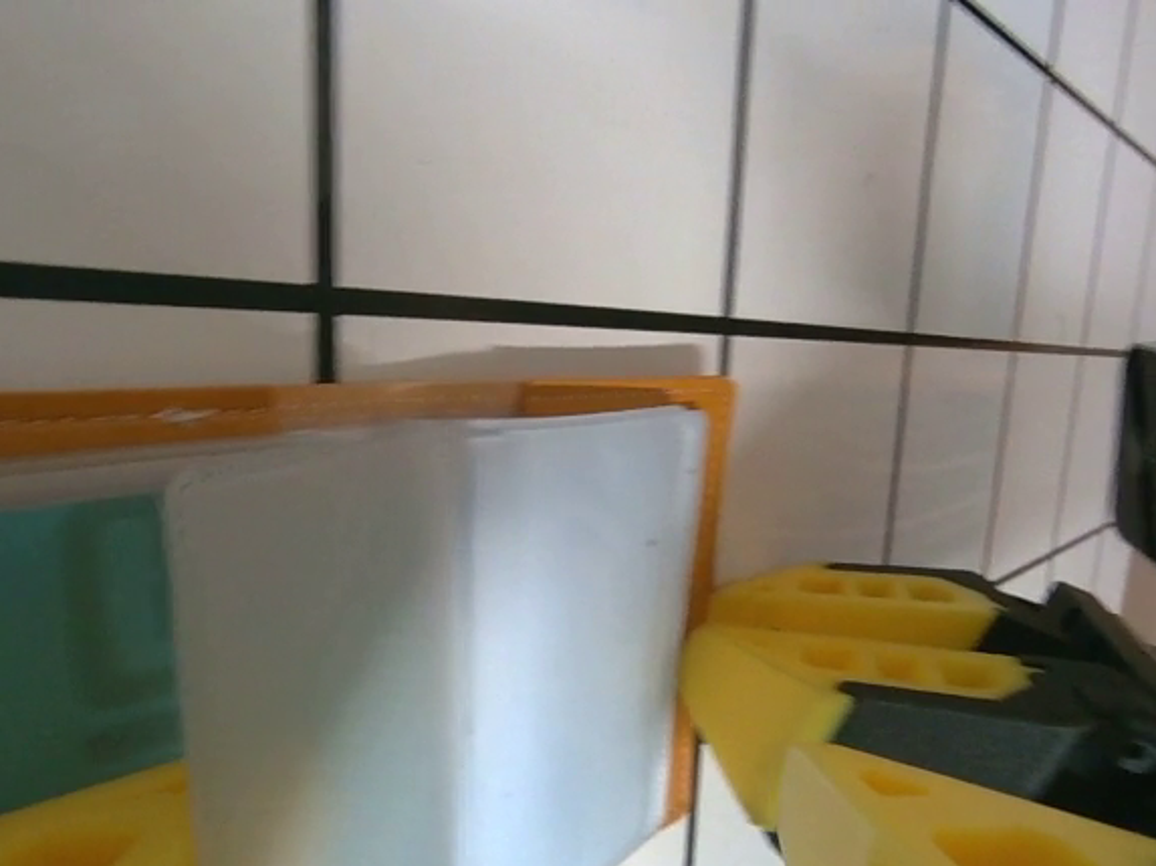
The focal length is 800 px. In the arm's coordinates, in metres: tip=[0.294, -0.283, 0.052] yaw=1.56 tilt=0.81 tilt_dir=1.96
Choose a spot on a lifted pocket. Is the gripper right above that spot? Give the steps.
Lifted pocket: at (428, 667)
Going straight down, the gripper lands at: (417, 715)
Offset right in the image ≈ 0.002 m
Offset up in the image ≈ 0.007 m
Image right, in the arm's axes = (cos(yaw), sin(yaw)) = (cos(1.56), sin(1.56)) = (0.011, 1.000)
Image up, in the arm's axes = (-sin(yaw), cos(yaw)) = (-1.000, 0.011)
Move = offset right × image right + offset up × image up = 0.002 × (0.011, 1.000) + 0.007 × (-1.000, 0.011) = (-0.007, 0.002) m
Target = tip + move = (0.294, -0.283) + (-0.007, 0.002) = (0.287, -0.281) m
Length of the move = √((-0.007)² + 0.002²) = 0.007 m
Lined up (within 0.02 m)? 0.007 < 0.02, so yes
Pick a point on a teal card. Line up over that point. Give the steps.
Teal card: at (25, 646)
Going straight down, the gripper lands at: (417, 715)
Offset right in the image ≈ -0.043 m
Offset up in the image ≈ 0.019 m
Image right, in the arm's axes = (cos(yaw), sin(yaw)) = (cos(1.56), sin(1.56)) = (0.011, 1.000)
Image up, in the arm's axes = (-sin(yaw), cos(yaw)) = (-1.000, 0.011)
Move = offset right × image right + offset up × image up = -0.043 × (0.011, 1.000) + 0.019 × (-1.000, 0.011) = (-0.019, -0.043) m
Target = tip + move = (0.294, -0.283) + (-0.019, -0.043) = (0.275, -0.326) m
Length of the move = √((-0.019)² + (-0.043)²) = 0.047 m
Lined up before the move (within 0.02 m)? 0.047 ≥ 0.02, so no
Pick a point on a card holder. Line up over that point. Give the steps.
Card holder: at (85, 428)
Going straight down, the gripper lands at: (417, 715)
Offset right in the image ≈ -0.033 m
Offset up in the image ≈ 0.041 m
Image right, in the arm's axes = (cos(yaw), sin(yaw)) = (cos(1.56), sin(1.56)) = (0.011, 1.000)
Image up, in the arm's axes = (-sin(yaw), cos(yaw)) = (-1.000, 0.011)
Move = offset right × image right + offset up × image up = -0.033 × (0.011, 1.000) + 0.041 × (-1.000, 0.011) = (-0.041, -0.033) m
Target = tip + move = (0.294, -0.283) + (-0.041, -0.033) = (0.253, -0.316) m
Length of the move = √((-0.041)² + (-0.033)²) = 0.053 m
Lined up before the move (within 0.02 m)? 0.053 ≥ 0.02, so no
